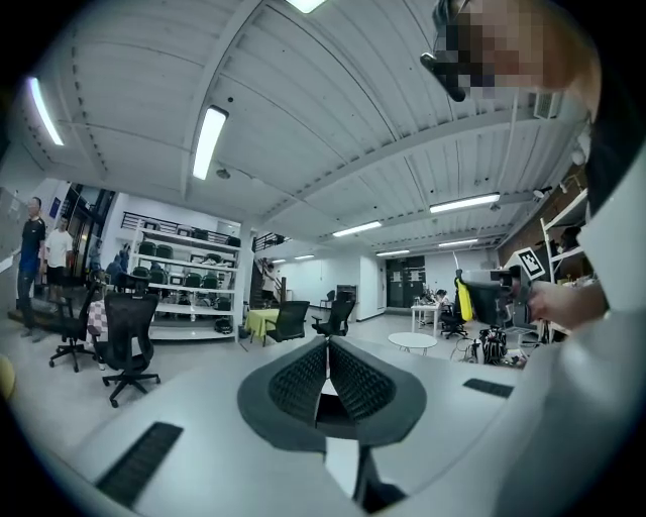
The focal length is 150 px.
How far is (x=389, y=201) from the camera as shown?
2889 mm

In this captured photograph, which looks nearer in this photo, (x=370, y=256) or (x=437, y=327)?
(x=437, y=327)

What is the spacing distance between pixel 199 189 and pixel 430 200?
185.16 inches

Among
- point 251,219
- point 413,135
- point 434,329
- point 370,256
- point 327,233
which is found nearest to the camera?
point 413,135

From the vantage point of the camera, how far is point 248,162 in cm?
191.4

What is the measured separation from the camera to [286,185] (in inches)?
99.44

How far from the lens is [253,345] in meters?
2.527

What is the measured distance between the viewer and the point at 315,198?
2.940 m

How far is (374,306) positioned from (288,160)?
228.92 inches

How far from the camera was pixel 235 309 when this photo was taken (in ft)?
9.509

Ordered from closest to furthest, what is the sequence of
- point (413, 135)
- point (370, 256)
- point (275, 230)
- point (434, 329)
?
point (413, 135) → point (434, 329) → point (275, 230) → point (370, 256)

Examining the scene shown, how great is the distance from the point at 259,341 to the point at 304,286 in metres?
3.650

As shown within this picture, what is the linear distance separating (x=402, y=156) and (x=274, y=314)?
3.090 m

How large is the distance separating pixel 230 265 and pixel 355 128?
309.3 cm

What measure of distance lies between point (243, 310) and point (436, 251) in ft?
23.762

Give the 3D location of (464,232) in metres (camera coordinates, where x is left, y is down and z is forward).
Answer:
(-4.503, -0.908, 3.886)

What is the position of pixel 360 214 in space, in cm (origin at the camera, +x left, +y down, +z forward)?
(-85.6, -112.1, 356.0)

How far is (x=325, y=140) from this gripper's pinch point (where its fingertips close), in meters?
2.167

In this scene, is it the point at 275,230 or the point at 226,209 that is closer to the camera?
the point at 226,209

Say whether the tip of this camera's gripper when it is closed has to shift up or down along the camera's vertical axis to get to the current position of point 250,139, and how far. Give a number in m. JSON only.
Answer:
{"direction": "up", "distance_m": 1.595}

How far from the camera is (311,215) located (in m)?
3.694

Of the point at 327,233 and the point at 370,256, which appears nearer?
the point at 327,233

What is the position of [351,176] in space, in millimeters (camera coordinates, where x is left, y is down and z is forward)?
(-373, -1202, 1988)

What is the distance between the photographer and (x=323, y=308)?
5790mm

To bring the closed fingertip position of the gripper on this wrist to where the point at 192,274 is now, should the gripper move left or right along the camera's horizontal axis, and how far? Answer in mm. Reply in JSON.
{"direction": "left", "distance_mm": 2373}

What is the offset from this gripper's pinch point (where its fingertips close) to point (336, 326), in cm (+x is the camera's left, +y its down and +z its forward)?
(-17.9, 105.6, 233.1)

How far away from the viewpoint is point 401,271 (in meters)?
6.321
